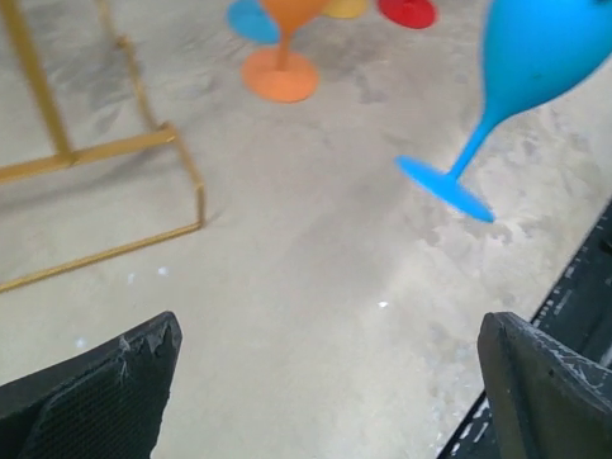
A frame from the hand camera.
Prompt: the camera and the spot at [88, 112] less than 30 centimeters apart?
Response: No.

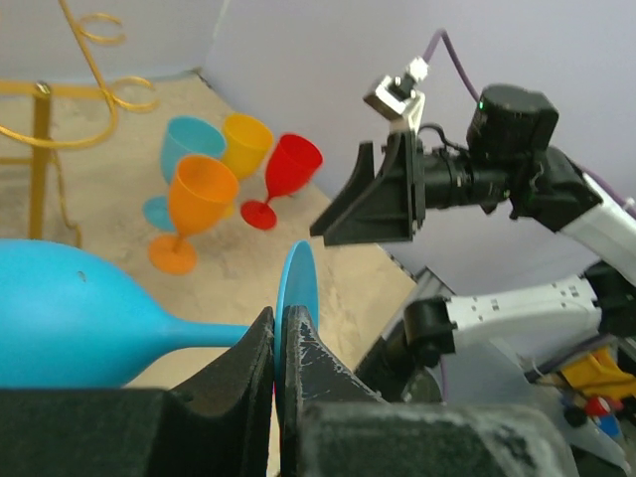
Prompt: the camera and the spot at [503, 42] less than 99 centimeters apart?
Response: Yes.

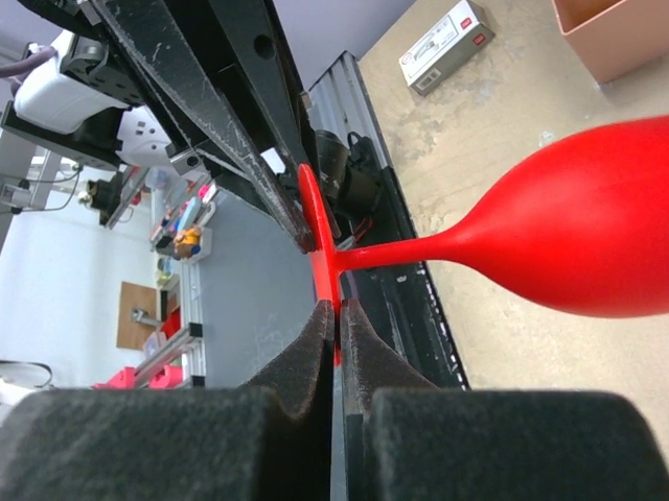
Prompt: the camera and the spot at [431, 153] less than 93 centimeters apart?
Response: Yes.

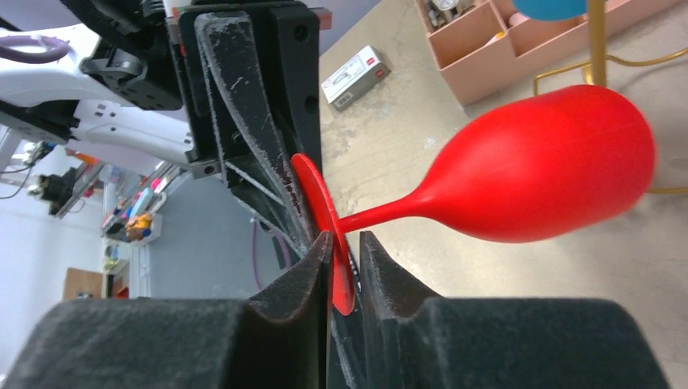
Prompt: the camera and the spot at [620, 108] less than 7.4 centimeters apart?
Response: No.

